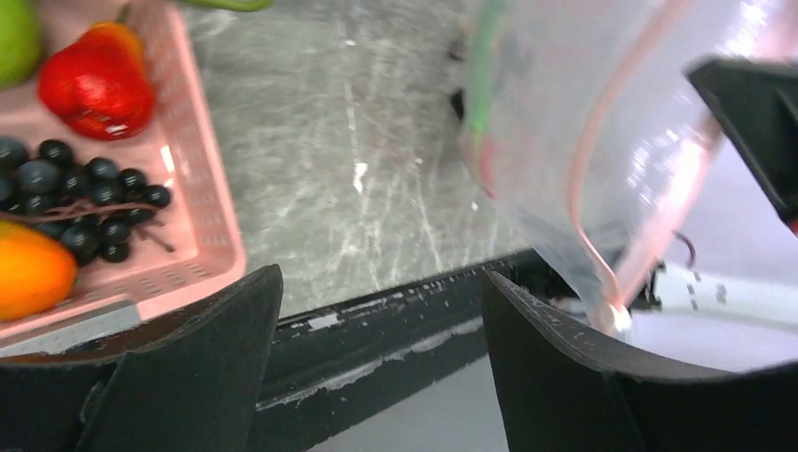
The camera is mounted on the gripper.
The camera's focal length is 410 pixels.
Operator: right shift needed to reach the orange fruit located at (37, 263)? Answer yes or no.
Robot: no
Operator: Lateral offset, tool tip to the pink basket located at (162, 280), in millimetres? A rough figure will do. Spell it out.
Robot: one hundred forty-nine millimetres left
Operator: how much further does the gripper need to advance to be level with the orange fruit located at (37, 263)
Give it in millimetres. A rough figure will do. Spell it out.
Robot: thirty-nine millimetres
